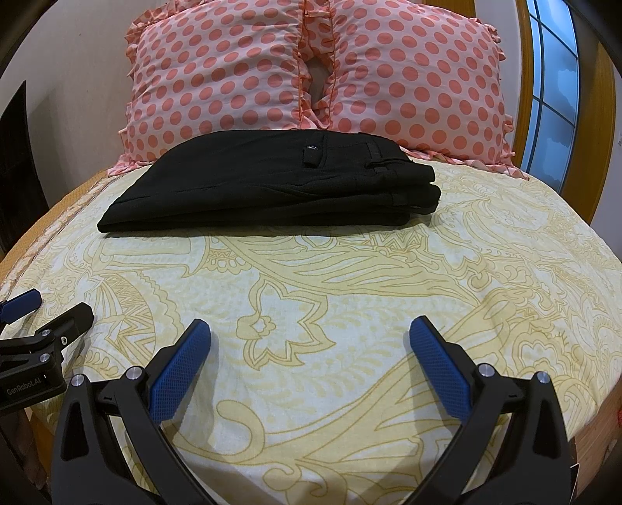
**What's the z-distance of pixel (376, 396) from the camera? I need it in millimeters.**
About 89 mm from the camera.

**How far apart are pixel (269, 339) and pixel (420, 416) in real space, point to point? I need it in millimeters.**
Roughly 81 mm.

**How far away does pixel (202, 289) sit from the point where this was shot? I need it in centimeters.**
Its depth is about 13.9 cm.

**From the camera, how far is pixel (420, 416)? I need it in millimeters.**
77 mm.

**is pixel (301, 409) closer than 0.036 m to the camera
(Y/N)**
N

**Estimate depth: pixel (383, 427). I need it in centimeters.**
Close to 7.6 cm.

